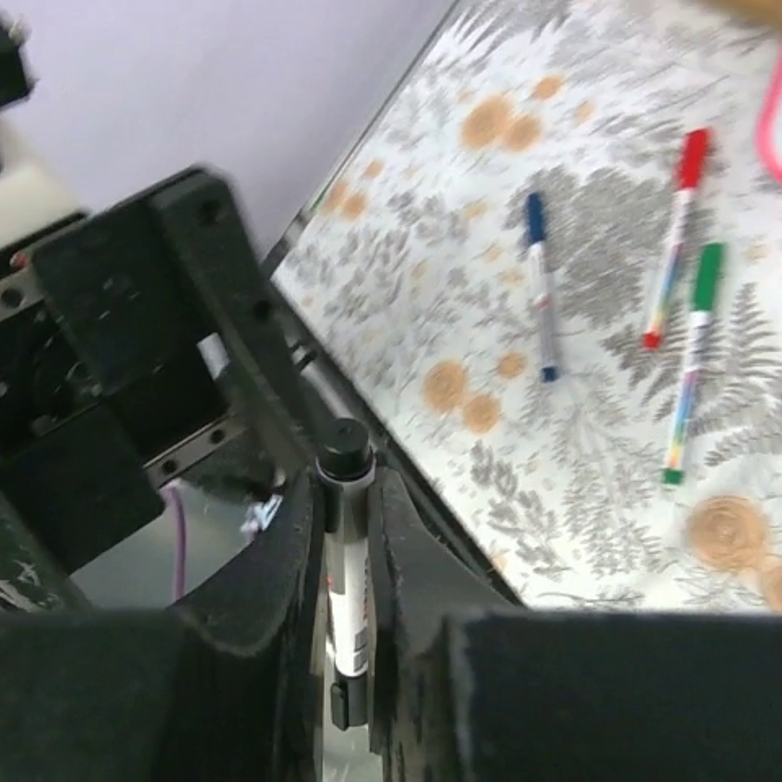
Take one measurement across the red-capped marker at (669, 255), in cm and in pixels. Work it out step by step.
Real span ≈ 13.9 cm
Opposite edges: (647, 347), (700, 129)
Span in the image = √((700 - 647)² + (347 - 129)²) = 224 px
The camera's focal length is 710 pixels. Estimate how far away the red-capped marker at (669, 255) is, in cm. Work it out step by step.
Depth = focal length · real span / span in the image = 710 · 13.9 / 224 = 44.1 cm
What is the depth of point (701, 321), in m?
0.40
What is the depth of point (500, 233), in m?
0.52
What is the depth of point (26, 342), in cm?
20.3
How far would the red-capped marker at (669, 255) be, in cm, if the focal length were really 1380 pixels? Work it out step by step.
Depth = focal length · real span / span in the image = 1380 · 13.9 / 224 = 85.6 cm
